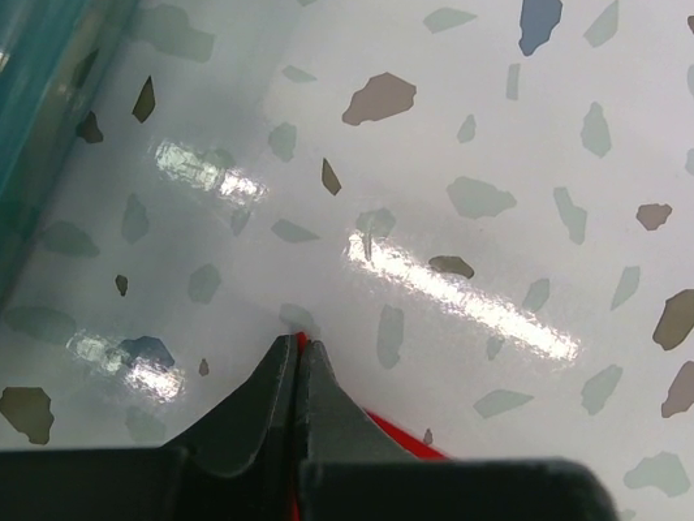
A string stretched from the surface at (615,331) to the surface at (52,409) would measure 17 cm.
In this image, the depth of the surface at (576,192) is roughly 16 cm.
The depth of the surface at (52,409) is 15 cm.
